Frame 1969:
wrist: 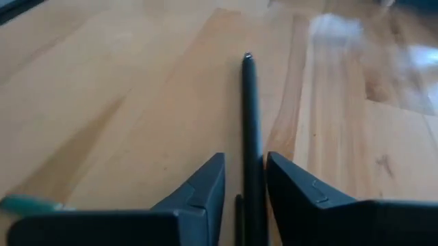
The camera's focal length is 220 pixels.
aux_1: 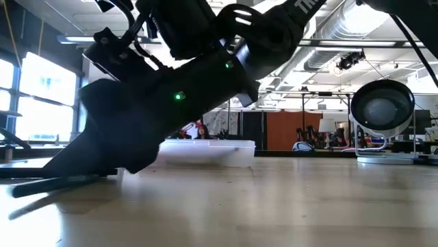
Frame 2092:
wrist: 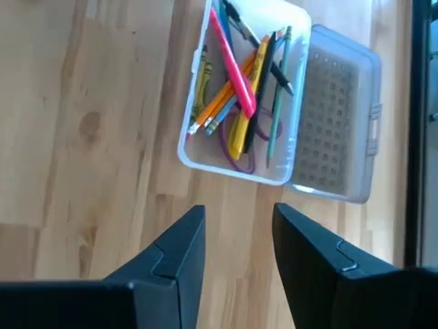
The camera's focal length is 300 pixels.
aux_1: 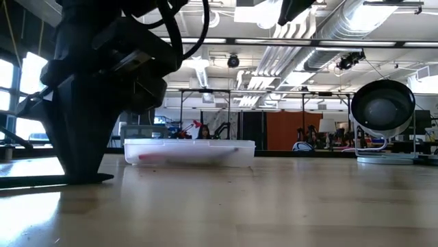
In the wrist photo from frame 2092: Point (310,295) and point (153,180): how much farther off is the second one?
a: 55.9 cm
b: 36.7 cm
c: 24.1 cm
c
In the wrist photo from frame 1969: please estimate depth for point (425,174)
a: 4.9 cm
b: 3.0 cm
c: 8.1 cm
c
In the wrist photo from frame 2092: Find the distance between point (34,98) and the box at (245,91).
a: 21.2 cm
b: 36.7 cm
a
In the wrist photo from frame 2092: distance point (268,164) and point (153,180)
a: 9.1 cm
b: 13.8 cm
b
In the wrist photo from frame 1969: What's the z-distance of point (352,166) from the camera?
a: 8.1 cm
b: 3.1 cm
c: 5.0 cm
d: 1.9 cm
a
